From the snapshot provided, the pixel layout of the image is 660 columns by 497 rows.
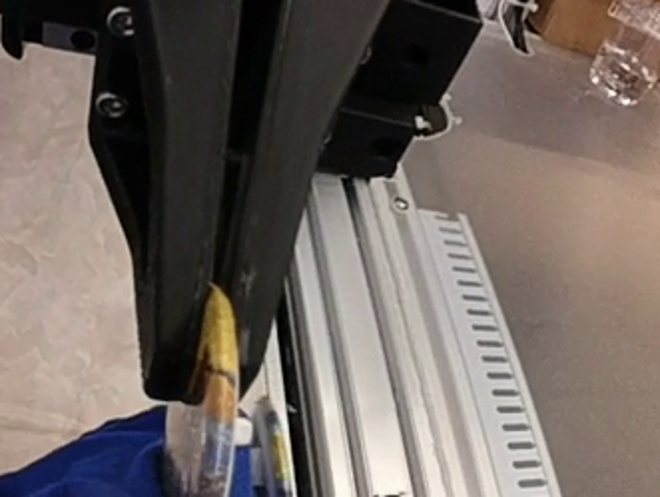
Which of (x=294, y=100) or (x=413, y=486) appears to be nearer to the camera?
(x=294, y=100)

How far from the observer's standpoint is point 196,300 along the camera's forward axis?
0.278 feet

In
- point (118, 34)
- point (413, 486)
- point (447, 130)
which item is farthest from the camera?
point (447, 130)

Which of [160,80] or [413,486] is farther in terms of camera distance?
[413,486]

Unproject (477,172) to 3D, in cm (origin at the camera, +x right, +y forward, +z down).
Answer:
(10.8, 50.1, -5.3)

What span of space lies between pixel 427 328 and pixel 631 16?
0.49 metres

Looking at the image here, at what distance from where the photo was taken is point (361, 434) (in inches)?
12.71

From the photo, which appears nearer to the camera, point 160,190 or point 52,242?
point 160,190

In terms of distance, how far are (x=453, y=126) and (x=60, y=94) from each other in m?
0.29

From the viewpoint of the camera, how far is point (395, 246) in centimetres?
41.3

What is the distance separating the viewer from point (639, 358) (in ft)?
1.42

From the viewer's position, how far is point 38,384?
0.28 m

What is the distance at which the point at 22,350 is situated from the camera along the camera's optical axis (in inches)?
11.12

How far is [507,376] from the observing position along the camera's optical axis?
0.38 metres

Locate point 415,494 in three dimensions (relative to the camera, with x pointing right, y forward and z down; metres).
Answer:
(0.042, 0.312, 0.114)

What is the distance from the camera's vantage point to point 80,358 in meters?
0.29

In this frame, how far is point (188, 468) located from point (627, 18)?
2.427ft

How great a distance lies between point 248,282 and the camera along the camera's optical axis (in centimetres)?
8.7

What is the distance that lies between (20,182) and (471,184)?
30.2cm

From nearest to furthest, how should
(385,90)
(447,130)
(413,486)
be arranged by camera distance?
1. (385,90)
2. (413,486)
3. (447,130)

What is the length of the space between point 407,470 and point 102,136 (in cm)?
24.2

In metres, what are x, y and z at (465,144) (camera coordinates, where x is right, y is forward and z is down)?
(0.104, 0.520, -0.077)

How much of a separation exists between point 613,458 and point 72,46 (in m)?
0.35
